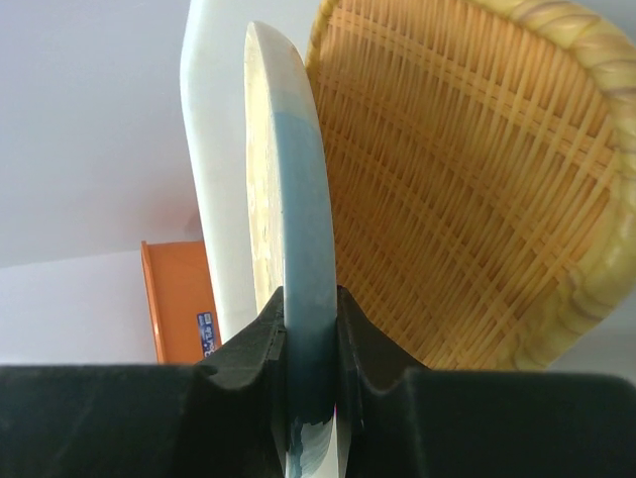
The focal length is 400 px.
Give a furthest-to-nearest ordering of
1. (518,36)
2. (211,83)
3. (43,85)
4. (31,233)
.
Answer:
1. (31,233)
2. (43,85)
3. (211,83)
4. (518,36)

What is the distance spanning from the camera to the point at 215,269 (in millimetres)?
316

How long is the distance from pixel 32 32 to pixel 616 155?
43.6 cm

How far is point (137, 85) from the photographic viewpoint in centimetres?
44.2

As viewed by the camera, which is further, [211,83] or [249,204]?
[211,83]

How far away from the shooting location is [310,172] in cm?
10.6

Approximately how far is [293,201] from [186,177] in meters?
0.635

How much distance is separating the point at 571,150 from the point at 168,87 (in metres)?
0.448

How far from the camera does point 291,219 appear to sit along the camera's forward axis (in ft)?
0.338

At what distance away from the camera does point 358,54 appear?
200 millimetres

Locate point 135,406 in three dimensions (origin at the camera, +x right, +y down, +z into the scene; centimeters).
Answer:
(-1.5, 1.4, 3.2)

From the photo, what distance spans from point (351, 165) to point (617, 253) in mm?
148

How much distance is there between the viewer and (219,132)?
0.329 meters

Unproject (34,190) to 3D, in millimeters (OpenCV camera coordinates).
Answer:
(-431, -74, 600)

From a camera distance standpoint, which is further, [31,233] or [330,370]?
[31,233]

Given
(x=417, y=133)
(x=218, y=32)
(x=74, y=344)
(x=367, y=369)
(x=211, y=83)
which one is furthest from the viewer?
(x=74, y=344)

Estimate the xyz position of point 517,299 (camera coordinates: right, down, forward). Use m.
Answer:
(0.071, 0.022, 0.140)

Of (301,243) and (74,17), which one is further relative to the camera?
(74,17)

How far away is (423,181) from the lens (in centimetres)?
18.7

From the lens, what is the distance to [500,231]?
0.488 feet

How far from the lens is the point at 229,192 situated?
1.061ft

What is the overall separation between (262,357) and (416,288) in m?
0.134
